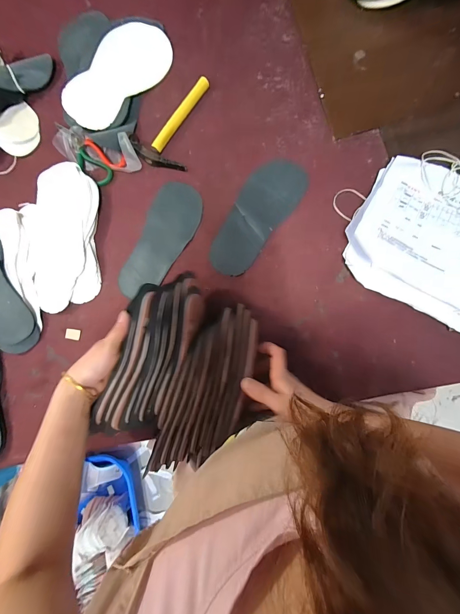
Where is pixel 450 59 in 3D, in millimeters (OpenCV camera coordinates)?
(391, -438, 473)

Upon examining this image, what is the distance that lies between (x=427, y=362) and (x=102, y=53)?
0.835 m

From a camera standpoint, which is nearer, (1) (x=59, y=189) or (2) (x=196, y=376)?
(2) (x=196, y=376)

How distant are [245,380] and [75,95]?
632 millimetres

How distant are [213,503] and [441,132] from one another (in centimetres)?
64.3

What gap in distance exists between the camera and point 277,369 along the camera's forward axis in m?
0.385

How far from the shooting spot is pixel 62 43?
54.8cm

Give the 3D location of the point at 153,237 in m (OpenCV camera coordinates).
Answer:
(-0.146, -0.134, 0.510)

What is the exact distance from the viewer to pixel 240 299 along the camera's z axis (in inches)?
18.99

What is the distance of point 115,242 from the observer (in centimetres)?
52.5

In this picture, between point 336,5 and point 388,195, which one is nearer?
point 388,195

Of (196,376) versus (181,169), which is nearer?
(196,376)

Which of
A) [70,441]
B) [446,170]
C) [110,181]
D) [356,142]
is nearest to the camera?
[70,441]

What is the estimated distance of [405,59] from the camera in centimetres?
49.4

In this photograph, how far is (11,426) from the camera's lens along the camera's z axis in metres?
0.514

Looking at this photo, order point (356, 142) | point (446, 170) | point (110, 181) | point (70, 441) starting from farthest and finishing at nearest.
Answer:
point (110, 181) > point (356, 142) > point (446, 170) > point (70, 441)

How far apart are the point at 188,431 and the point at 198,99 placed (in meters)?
0.611

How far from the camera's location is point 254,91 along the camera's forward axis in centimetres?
52.7

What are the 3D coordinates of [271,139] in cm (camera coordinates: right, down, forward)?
(7.9, -31.8, 50.6)

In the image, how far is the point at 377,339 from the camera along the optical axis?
0.448m

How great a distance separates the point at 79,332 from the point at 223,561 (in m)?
0.466

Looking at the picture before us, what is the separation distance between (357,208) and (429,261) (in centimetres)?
14.4

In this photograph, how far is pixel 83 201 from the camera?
51.6cm
